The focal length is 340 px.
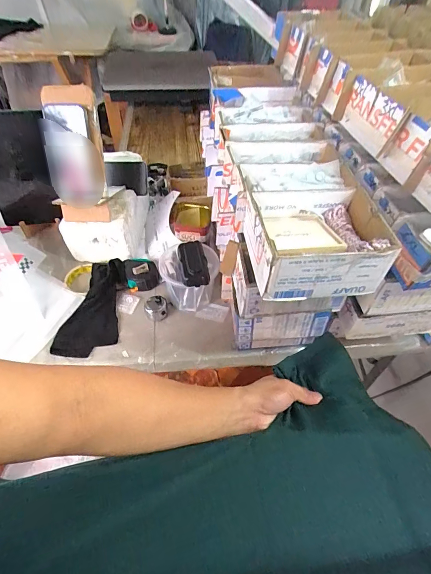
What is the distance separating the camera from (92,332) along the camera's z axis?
2.289 feet

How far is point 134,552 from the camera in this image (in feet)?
1.143

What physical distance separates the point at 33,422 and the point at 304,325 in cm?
40.3

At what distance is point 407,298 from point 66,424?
463 millimetres

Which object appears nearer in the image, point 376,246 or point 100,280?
point 376,246

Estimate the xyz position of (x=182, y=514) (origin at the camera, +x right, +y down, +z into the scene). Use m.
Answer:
(-0.036, 0.247, 0.371)

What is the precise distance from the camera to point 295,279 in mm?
400

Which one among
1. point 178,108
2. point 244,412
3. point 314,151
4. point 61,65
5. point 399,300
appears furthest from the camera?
point 61,65

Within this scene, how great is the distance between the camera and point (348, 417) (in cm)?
46.3

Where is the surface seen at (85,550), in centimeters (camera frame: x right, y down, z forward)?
(-13.1, 26.8, 34.6)

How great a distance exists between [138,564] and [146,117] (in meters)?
1.673

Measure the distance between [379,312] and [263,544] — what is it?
348mm

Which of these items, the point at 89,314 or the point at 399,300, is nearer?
the point at 399,300

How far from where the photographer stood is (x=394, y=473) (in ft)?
1.381

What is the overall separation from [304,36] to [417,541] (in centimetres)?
78.9

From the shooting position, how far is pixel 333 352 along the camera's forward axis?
539 mm

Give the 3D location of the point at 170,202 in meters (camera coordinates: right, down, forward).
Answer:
(-0.116, -0.217, 0.873)

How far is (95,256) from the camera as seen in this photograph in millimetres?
801

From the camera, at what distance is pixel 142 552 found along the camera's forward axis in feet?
1.144

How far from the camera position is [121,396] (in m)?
0.358

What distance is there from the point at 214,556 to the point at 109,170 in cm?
79.1

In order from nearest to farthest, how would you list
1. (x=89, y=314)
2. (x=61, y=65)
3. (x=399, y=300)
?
(x=399, y=300)
(x=89, y=314)
(x=61, y=65)

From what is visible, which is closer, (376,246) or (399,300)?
(376,246)
